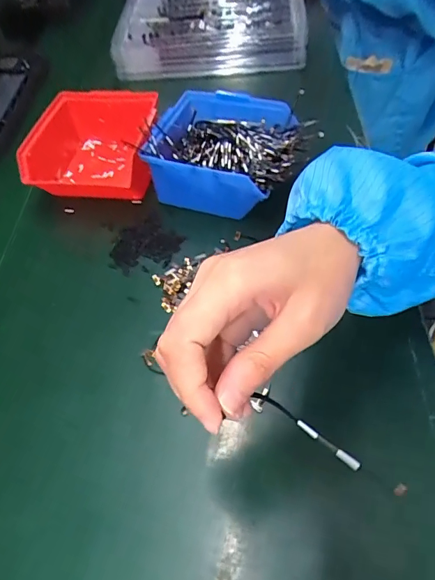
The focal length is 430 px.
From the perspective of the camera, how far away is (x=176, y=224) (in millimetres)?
458

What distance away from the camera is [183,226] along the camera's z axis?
450 millimetres

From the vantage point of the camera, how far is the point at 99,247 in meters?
0.453

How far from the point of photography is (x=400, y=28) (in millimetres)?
752

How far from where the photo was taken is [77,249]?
1.493ft

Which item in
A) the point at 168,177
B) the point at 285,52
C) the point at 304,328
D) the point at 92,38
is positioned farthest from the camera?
the point at 92,38

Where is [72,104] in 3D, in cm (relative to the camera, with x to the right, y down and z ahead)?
(-17.1, -21.9, 51.3)

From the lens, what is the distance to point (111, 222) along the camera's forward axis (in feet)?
1.550

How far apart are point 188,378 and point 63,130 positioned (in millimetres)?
447

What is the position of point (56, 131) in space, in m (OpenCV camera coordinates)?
(-0.186, -0.184, 0.503)

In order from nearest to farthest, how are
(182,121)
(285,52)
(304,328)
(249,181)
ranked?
(304,328) < (249,181) < (182,121) < (285,52)

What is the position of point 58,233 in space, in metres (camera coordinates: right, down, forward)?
(-0.170, -0.061, 0.465)

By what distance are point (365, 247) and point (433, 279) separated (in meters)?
0.083

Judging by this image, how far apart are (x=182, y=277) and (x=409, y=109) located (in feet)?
2.226

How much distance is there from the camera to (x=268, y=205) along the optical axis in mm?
406

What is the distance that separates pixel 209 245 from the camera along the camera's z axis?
1.385 ft

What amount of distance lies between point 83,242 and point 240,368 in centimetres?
32.3

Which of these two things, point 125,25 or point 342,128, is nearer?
point 342,128

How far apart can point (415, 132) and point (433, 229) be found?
763mm

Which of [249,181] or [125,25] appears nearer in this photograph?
[249,181]

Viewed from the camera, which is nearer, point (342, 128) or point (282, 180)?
point (282, 180)

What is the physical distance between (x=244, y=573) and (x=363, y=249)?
0.671 ft

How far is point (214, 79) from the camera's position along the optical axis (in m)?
0.668
